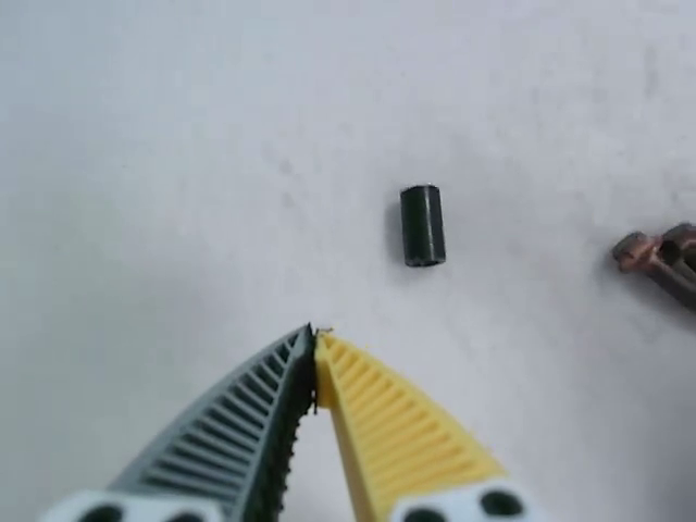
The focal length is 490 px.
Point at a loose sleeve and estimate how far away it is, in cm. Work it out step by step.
Position in the image: (422, 226)
Endpoints: (418, 184), (425, 266)
Apparent size = √((425 - 418)² + (266 - 184)²) = 82 px
True size ≈ 3.7 cm
Distance from the camera = focal length · true size / apparent size = 490 · 3.7 / 82 = 22.1 cm
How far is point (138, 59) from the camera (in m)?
0.286
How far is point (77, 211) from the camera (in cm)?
26.4
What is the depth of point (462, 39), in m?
0.256
